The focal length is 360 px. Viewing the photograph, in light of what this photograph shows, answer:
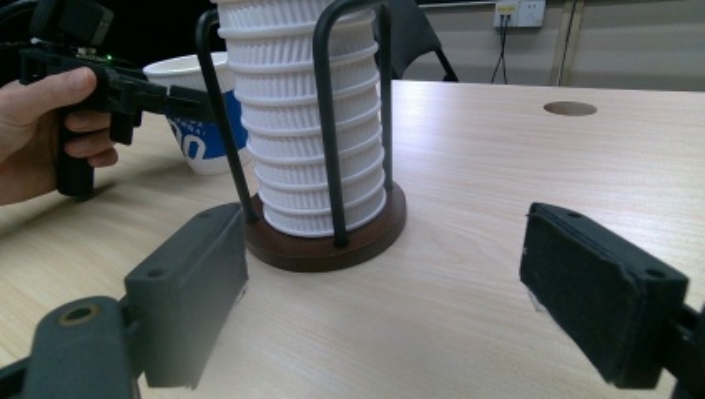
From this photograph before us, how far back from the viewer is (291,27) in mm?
149

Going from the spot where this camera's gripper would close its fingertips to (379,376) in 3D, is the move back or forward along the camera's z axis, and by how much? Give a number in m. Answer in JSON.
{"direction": "forward", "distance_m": 0.030}

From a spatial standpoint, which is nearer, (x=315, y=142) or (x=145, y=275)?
(x=145, y=275)

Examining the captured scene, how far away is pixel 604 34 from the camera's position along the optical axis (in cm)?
128.4

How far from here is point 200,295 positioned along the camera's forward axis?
0.233 feet

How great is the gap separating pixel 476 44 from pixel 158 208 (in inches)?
60.19

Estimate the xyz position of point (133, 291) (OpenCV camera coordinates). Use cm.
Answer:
(-3.8, 1.6, 6.2)

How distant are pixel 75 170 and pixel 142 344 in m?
0.285

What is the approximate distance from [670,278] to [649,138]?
0.315 meters

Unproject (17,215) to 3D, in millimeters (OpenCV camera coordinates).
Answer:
(-268, 13, 288)

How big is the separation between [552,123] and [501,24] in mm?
1264

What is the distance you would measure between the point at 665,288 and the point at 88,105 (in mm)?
326

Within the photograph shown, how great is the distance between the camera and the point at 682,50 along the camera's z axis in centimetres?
121.4

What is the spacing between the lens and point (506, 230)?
0.213 meters

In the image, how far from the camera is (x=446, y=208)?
24.0 cm

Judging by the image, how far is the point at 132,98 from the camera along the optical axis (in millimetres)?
235

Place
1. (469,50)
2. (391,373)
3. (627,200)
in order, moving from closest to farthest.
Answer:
(391,373) < (627,200) < (469,50)

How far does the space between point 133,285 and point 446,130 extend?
332mm

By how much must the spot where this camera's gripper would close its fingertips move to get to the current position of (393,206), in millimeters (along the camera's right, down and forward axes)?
(17, -1, 113)

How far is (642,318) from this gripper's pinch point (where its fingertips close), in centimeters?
6.7

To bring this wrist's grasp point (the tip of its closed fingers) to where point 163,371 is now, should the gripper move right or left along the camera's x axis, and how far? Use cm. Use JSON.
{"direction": "left", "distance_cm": 4.4}

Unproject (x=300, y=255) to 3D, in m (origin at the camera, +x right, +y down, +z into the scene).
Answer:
(-0.028, 0.030, 0.194)

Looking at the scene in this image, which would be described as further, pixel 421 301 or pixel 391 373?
pixel 421 301

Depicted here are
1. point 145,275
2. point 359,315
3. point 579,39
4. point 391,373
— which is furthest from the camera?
point 579,39

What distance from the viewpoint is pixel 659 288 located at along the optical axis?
6.1 centimetres

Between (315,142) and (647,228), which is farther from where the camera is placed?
(647,228)

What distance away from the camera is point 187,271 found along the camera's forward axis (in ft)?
0.220
